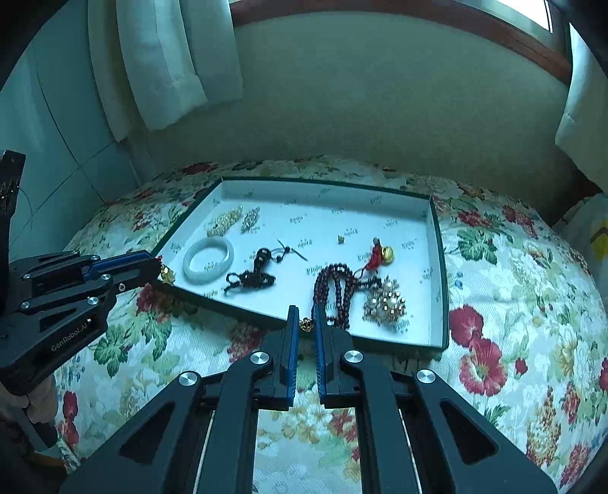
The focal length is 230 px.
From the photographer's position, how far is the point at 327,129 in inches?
18.44

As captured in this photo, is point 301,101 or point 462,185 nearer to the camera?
point 462,185

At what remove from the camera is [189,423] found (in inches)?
1.83

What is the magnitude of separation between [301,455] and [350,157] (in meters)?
0.54

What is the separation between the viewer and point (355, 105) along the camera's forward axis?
0.42 m

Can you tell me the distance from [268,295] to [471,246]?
267 millimetres

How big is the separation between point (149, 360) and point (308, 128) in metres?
0.52

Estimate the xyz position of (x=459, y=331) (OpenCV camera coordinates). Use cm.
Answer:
(15.2, 7.6, 18.7)

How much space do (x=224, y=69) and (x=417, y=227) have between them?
46.6 centimetres

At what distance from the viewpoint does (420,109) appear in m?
0.38

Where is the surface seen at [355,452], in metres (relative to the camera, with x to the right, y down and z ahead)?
(0.038, 0.152, 0.129)

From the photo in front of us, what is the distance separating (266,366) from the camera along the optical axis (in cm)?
7.2

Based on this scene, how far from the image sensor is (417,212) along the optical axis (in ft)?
0.97

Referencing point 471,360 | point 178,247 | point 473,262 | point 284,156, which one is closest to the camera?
point 471,360

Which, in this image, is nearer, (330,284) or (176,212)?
(330,284)

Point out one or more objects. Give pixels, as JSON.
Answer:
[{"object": "small gold bell", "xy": [167, 274]}, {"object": "floral cloth", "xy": [513, 289]}, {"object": "small gold charm", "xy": [306, 324]}]

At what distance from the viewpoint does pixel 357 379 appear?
0.07 metres

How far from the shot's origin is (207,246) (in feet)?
0.96
